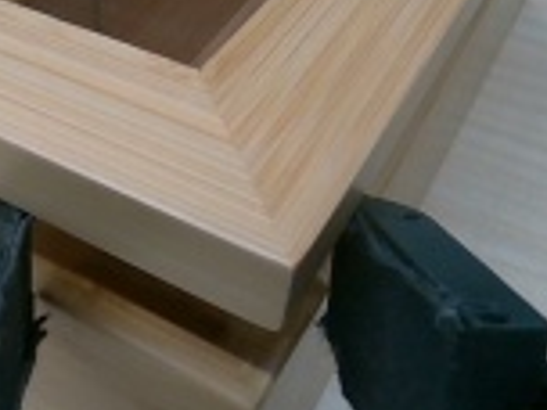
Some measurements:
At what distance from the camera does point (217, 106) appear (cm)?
Around 8.8 centimeters.

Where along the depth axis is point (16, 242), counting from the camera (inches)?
Roughly 3.1 inches.

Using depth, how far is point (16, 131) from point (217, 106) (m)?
Estimated: 0.022 meters.

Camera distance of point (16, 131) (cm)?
Its depth is about 8.0 centimeters.

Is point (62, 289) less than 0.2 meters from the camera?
Yes.

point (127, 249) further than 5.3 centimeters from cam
Yes.

